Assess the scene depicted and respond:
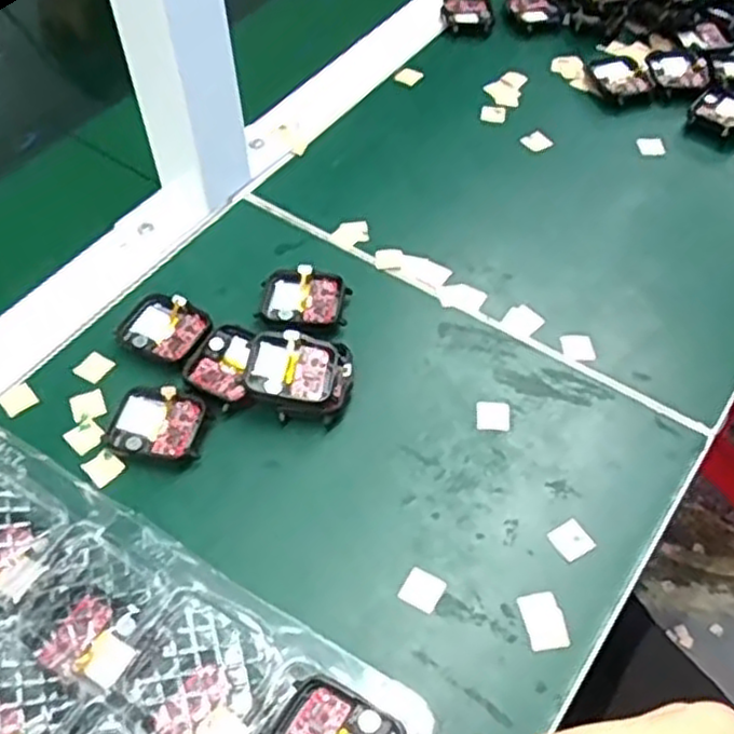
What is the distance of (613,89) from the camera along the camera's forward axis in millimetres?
537

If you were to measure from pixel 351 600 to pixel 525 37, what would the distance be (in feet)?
1.443

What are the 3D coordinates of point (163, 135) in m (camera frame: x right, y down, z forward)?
(-0.114, -0.129, 0.444)

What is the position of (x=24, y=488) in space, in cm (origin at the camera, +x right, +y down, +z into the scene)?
(-14.7, 5.2, 33.5)

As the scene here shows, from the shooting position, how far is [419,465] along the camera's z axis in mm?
368

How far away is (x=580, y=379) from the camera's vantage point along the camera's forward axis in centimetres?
39.8

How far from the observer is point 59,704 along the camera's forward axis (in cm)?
28.9

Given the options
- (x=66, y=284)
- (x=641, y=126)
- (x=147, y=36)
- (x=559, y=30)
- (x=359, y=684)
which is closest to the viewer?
(x=359, y=684)

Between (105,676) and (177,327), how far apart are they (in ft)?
0.592

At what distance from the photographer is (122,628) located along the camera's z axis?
305 millimetres

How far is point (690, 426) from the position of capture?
1.255 ft

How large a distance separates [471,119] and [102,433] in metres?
0.319

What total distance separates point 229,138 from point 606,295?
23.0 centimetres

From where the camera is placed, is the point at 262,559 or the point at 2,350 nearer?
the point at 262,559

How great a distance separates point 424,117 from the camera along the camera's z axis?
0.532 metres

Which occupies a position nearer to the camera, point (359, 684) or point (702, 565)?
point (359, 684)

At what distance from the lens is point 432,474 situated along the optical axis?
36.4cm

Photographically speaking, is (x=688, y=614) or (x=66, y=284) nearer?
(x=66, y=284)

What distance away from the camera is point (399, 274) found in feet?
1.451

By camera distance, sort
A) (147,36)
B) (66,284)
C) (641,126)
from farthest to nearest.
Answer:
(641,126)
(66,284)
(147,36)

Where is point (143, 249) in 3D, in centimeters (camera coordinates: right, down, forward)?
(-12.9, -6.7, 45.3)

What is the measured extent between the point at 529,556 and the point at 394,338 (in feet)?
0.440

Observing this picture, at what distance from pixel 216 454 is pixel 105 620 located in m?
0.092
